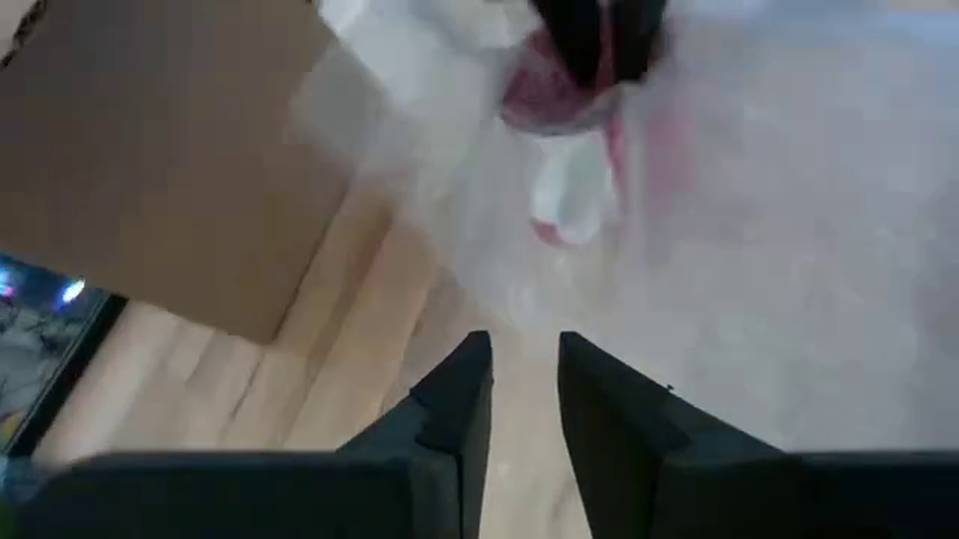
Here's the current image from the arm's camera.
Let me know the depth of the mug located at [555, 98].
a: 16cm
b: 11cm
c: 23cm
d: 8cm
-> c
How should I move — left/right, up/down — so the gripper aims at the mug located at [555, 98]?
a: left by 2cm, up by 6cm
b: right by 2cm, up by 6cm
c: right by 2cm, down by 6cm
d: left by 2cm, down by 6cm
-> b
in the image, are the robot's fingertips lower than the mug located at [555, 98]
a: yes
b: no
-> a
